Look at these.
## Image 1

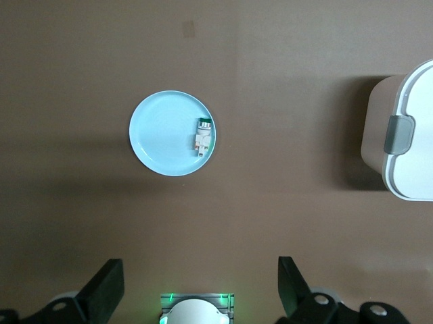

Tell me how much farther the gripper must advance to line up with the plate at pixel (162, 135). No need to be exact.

about 42 centimetres

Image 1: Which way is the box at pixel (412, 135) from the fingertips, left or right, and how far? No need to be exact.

33 centimetres to the right

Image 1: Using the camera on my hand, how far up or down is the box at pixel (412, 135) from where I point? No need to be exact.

9 centimetres up

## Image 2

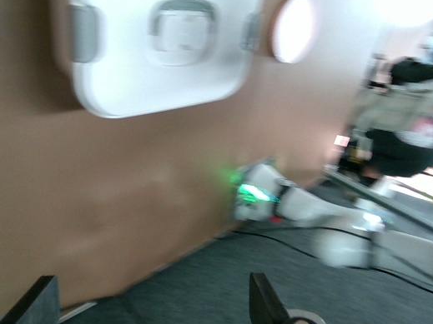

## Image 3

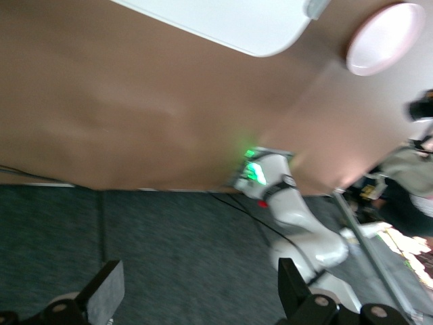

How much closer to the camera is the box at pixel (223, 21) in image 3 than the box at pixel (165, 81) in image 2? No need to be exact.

14 centimetres

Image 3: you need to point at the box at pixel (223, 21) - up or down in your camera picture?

up

